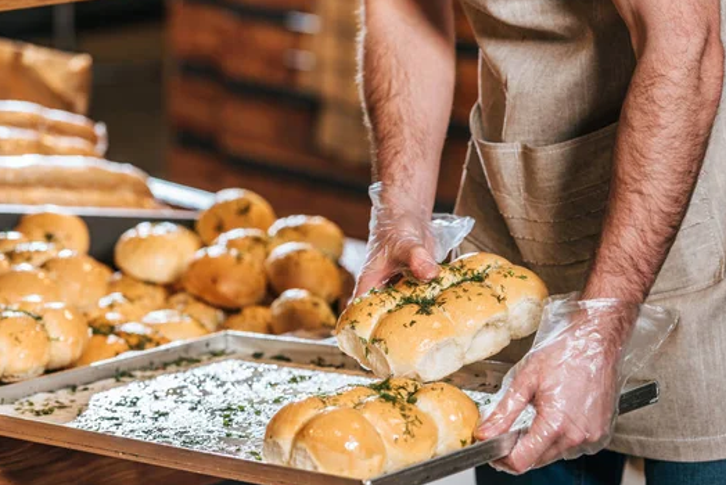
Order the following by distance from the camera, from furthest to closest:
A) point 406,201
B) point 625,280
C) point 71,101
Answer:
point 71,101
point 406,201
point 625,280

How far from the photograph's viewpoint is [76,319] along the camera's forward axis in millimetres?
2416

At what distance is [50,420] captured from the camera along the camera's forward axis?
1.98 meters

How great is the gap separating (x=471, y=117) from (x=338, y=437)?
1.10m

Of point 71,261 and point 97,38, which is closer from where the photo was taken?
point 71,261

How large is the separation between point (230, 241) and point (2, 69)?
1.93 m

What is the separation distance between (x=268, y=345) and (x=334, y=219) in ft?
14.3

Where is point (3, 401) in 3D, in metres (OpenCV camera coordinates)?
(-0.59, 0.26, 2.09)

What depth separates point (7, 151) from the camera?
12.2 feet

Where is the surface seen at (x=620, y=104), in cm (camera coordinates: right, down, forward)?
(44, -24, 221)

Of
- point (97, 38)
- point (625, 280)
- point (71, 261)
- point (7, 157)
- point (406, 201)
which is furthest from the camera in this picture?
point (97, 38)

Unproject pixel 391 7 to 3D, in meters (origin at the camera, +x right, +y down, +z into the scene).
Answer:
(0.06, -0.47, 2.53)

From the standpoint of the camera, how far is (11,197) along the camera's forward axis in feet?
11.1

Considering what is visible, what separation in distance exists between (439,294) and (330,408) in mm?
358

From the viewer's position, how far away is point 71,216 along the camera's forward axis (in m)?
3.13

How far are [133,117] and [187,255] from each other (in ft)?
23.5

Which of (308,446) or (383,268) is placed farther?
(383,268)

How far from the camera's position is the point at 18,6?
2.26 metres

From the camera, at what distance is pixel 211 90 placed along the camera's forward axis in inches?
287

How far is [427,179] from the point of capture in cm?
242

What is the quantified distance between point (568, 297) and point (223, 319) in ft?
3.71

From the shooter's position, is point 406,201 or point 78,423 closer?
point 78,423

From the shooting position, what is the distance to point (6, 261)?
2.79 meters
